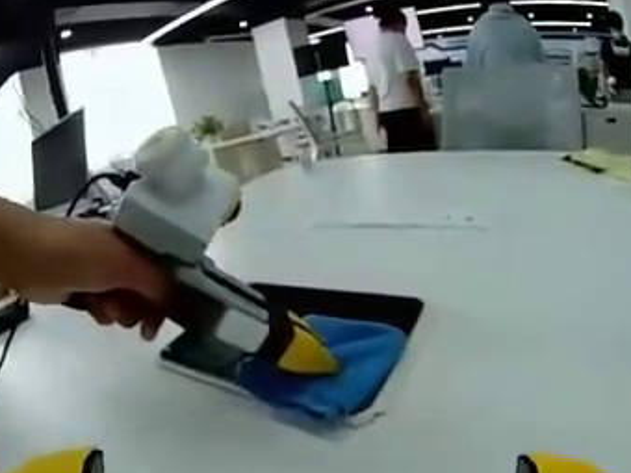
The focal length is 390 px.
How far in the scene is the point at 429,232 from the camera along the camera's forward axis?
53.7cm

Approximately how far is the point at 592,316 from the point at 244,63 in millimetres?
6835

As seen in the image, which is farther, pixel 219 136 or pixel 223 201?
pixel 219 136

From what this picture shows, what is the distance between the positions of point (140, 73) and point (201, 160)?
562.3cm

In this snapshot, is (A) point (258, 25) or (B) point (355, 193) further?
(A) point (258, 25)

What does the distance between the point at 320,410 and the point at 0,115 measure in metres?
4.827

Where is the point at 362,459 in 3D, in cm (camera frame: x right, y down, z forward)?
(3.1, 13.5, 21.2)

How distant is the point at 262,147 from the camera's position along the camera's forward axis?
186.58 inches

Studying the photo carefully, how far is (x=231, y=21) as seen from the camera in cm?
558.8

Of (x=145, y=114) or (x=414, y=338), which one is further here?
(x=145, y=114)

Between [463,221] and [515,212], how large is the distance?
0.304 ft

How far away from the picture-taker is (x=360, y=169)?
1051mm

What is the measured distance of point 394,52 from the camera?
2.242 metres

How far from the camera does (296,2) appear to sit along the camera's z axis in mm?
5397

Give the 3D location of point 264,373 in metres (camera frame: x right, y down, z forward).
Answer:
(-0.037, 0.099, 0.270)

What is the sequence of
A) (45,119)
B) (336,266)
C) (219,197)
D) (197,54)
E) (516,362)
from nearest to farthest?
(219,197) → (516,362) → (336,266) → (45,119) → (197,54)

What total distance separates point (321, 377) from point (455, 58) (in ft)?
21.695

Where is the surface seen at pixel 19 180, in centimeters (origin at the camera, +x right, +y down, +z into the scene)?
(-323.4, -72.4, 340.9)

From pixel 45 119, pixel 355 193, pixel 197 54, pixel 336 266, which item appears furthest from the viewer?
pixel 197 54

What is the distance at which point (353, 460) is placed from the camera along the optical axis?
0.695 ft

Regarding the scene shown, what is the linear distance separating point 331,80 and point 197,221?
4.265 m

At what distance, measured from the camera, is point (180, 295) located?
0.746ft

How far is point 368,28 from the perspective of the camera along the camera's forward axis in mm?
2910
